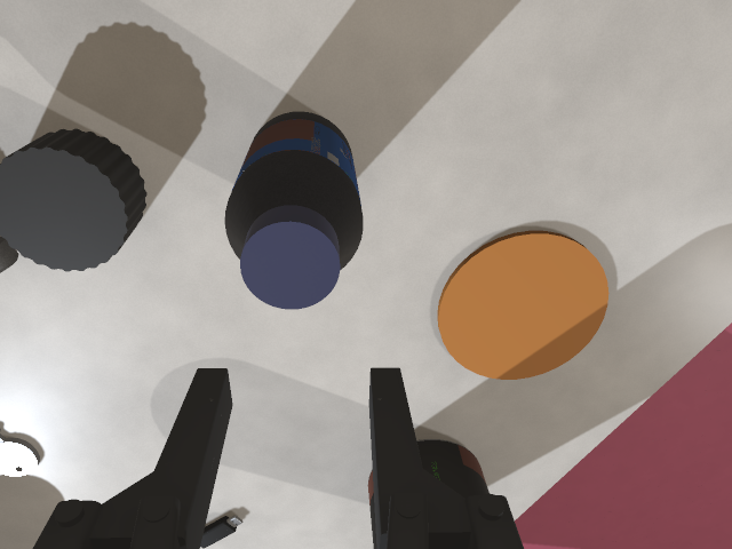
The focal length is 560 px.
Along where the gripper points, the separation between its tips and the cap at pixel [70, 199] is 11.2 centimeters.
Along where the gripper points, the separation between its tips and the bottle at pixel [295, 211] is 5.1 centimeters.
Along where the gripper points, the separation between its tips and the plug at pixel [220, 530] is 11.9 centimeters.
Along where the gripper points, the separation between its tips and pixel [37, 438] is 12.8 centimeters.
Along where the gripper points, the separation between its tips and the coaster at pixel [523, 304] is 13.9 centimeters.
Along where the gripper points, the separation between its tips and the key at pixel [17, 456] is 12.3 centimeters.
